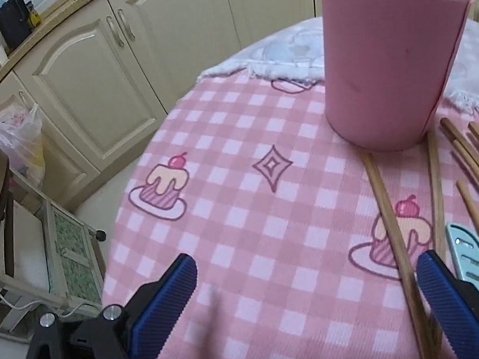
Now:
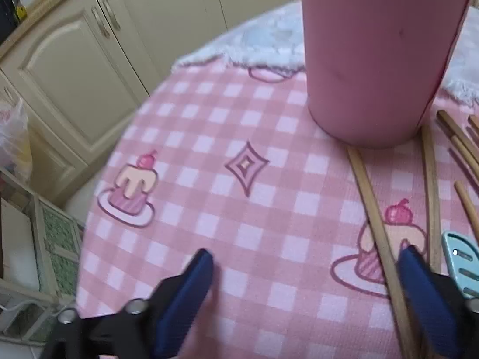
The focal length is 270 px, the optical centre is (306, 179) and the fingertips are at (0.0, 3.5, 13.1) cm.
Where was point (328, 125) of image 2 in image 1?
[344, 132]
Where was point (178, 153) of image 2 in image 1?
[207, 154]
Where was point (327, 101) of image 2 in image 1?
[343, 110]
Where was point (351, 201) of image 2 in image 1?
[366, 197]
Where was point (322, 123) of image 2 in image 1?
[339, 129]
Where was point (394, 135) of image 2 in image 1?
[403, 140]
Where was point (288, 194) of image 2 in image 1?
[310, 190]
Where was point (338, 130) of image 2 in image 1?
[353, 136]
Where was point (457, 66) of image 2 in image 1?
[459, 78]
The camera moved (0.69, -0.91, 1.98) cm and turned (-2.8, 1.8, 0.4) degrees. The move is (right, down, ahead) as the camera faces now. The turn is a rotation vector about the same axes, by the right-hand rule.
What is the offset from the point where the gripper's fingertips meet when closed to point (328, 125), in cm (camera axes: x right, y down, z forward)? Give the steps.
Match in image 1: (344, 132)
Lens distortion: small
With the camera's turn undone = (344, 132) rotated by (2.8, -1.8, -0.4) degrees = (335, 118)
Parallax in x = 335 - 328 = 7 px, too small to triangulate
Depth by eye: about 15.3 cm
Right of the camera = (x - centre x) * depth / focal length = (328 - 306) * 15.3 / 270 = 1.2 cm
Down from the camera = (y - centre y) * depth / focal length = (125 - 179) * 15.3 / 270 = -3.1 cm
Offset = (right, down, depth) - fingertips = (1.2, -3.1, 15.3) - (0.0, 3.5, 13.1) = (1.2, -6.6, 2.2) cm
Would closing now pinch that exact spot? no
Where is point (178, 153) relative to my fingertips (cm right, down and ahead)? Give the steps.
Match in image 1: (207, 154)
Lens distortion: too large to triangulate
Depth by eye: about 15.7 cm
Right of the camera: about -8.1 cm
Down from the camera: about -1.7 cm
Offset = (right, down, depth) - fingertips = (-8.1, -1.7, 15.7) - (0.0, 3.5, 13.1) = (-8.1, -5.2, 2.6) cm
Would closing now pinch that exact spot? no
